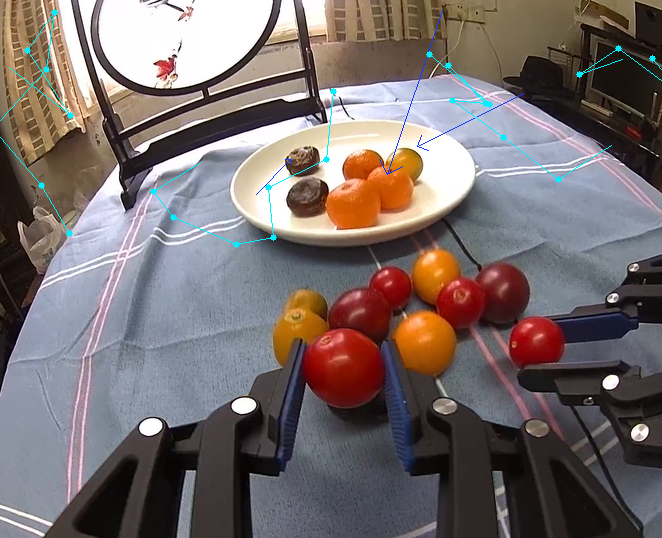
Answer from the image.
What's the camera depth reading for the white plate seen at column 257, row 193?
12.6 inches, roughly.
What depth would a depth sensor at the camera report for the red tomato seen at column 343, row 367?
Roughly 3.9 inches from the viewpoint.
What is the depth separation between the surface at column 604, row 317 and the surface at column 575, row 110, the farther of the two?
Close to 25.5 inches.
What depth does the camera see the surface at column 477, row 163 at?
The surface at column 477, row 163 sits about 13.6 inches away.
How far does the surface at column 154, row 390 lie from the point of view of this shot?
7.3 inches.
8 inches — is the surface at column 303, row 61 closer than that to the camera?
No.
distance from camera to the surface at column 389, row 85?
About 25.1 inches.
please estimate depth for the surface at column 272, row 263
About 10.3 inches from the camera.
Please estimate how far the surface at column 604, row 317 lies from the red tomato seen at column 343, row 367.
They're about 5.0 inches apart.
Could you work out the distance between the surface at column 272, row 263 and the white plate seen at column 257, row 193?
About 4.0 inches.
